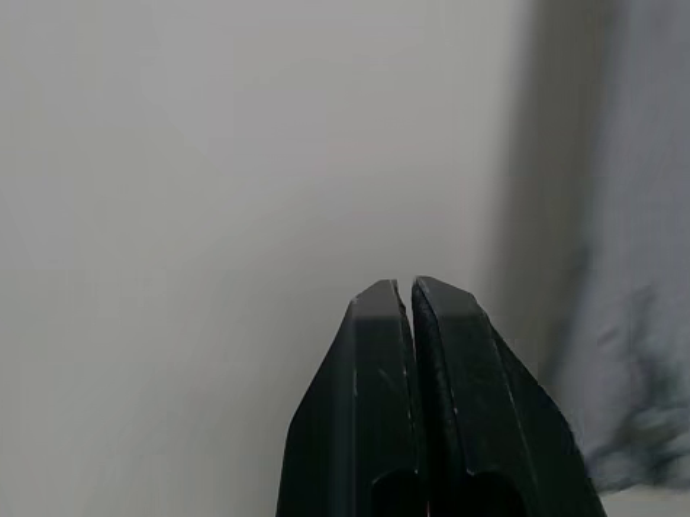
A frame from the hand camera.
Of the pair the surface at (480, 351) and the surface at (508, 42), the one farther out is the surface at (508, 42).
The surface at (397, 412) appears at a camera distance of 64 mm.
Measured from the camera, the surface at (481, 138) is 122 mm away.
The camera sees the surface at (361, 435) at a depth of 61 mm.
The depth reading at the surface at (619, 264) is 103 mm.
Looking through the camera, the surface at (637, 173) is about 104 mm away.
